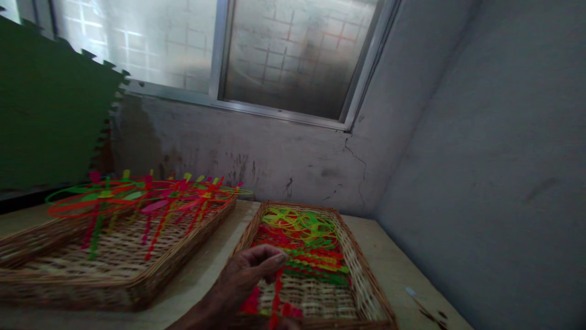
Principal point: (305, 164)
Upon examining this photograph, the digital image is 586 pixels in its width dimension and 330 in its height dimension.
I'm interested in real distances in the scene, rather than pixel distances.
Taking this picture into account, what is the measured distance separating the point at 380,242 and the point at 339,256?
0.810 feet

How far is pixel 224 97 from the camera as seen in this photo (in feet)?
2.325

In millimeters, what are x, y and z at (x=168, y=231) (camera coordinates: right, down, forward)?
(-407, 265, 426)

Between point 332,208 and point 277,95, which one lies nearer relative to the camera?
point 332,208

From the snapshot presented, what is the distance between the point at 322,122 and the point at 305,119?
83 mm

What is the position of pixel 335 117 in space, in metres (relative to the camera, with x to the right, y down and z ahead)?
(0.164, -0.330, 0.754)

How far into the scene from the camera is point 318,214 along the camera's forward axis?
604mm

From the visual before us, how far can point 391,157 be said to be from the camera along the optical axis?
702 millimetres

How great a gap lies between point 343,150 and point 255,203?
0.563 meters

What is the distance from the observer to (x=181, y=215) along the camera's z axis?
0.500 meters

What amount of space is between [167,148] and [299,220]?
0.719m

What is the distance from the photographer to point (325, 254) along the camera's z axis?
42.0 cm

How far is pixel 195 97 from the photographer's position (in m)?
0.619

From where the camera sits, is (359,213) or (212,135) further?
(359,213)

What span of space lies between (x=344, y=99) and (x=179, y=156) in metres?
0.880

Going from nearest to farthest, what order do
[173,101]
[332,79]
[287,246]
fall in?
[287,246] < [173,101] < [332,79]

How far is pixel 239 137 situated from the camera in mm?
640

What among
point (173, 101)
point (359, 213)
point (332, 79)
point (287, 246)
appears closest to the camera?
point (287, 246)

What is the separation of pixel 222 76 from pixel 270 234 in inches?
34.62

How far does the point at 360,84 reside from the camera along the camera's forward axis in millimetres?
660

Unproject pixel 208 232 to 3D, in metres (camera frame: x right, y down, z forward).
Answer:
(-0.291, 0.270, 0.432)

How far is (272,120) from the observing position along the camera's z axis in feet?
2.051
